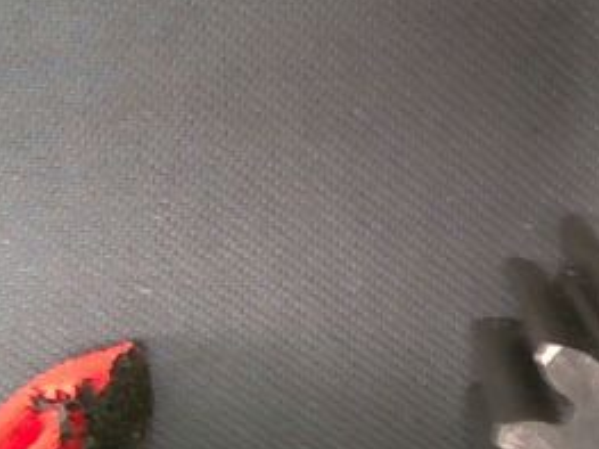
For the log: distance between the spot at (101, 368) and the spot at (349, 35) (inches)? 1.7 in
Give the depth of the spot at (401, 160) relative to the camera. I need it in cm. 9.7 cm
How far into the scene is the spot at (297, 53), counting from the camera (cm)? 9.5 cm
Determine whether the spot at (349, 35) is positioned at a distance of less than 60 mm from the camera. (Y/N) N
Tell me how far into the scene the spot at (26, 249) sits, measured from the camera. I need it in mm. 103 mm
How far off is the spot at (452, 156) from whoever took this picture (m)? 0.096 m
